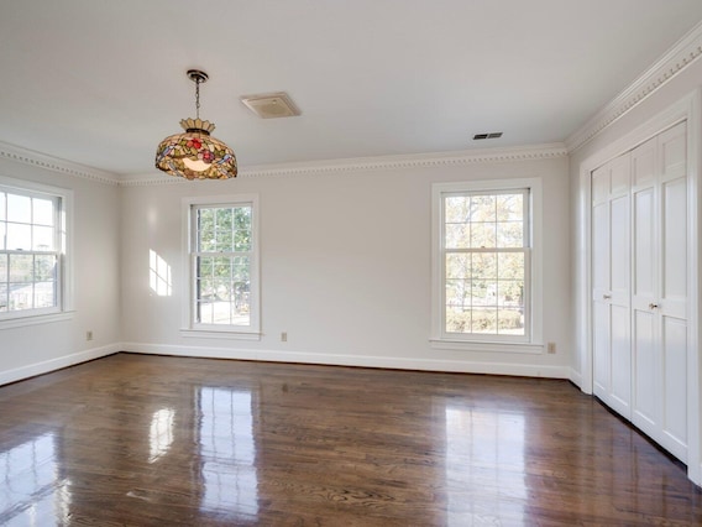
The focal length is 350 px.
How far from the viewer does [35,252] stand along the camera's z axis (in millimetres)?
4023

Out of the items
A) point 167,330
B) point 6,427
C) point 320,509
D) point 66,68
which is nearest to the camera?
point 320,509

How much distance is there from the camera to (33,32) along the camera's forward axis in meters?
1.91

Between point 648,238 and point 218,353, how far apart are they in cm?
464

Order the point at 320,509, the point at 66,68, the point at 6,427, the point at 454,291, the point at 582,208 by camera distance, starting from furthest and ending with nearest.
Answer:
the point at 454,291, the point at 582,208, the point at 6,427, the point at 66,68, the point at 320,509

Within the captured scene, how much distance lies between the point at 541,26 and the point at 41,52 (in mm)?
2879

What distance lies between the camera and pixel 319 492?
194 cm

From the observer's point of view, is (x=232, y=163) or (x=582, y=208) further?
(x=582, y=208)

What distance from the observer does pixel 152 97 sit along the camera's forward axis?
264cm

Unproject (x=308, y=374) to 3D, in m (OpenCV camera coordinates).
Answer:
(-0.49, 1.26, 4.03)

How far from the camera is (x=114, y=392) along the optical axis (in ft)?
11.3

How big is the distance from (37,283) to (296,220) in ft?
10.1

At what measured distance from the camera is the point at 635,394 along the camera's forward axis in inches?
106

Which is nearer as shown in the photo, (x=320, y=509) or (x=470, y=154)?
(x=320, y=509)

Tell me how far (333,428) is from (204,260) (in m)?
3.14

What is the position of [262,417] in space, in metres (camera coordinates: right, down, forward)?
(-0.72, 1.26, 2.89)

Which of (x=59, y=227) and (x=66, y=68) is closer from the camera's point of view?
(x=66, y=68)

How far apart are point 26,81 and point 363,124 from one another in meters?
2.48

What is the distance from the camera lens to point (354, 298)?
4.31 meters

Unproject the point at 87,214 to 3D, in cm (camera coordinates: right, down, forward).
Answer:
(-345, -64, 458)

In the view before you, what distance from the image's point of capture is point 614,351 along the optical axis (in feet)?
9.82

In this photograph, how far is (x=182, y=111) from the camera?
2.91 metres

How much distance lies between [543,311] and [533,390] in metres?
0.86
